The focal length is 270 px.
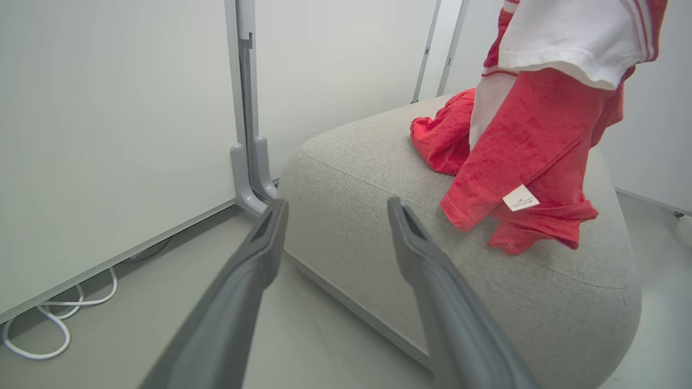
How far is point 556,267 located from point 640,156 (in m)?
1.281

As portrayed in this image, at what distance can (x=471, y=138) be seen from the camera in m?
0.355

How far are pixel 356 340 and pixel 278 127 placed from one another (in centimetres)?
60.5

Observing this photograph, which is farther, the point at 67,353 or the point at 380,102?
the point at 380,102

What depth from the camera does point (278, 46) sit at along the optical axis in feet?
2.232

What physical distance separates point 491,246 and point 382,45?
37.66 inches

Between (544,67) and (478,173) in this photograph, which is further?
(478,173)

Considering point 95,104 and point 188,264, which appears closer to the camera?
point 95,104

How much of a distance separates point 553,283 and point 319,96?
791mm

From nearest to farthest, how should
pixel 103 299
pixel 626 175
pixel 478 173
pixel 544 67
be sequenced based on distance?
pixel 544 67 < pixel 478 173 < pixel 103 299 < pixel 626 175

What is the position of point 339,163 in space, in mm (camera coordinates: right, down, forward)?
(-10, -39, 442)

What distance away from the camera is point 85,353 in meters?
0.446

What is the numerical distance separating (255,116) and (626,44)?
70.4 cm

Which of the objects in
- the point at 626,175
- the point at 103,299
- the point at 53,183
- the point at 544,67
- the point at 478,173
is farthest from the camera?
the point at 626,175

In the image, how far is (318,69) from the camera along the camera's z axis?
0.826 metres

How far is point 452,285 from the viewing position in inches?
2.45

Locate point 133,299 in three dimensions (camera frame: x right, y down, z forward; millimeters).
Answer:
(-458, 244, 548)

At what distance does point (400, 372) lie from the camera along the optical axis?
0.487 metres

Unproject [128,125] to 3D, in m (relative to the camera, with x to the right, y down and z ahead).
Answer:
(-0.405, -0.115, 0.478)

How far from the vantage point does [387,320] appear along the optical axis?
0.432m

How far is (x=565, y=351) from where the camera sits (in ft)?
0.908

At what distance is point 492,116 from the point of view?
0.315 m

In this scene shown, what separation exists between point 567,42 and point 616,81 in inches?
2.20
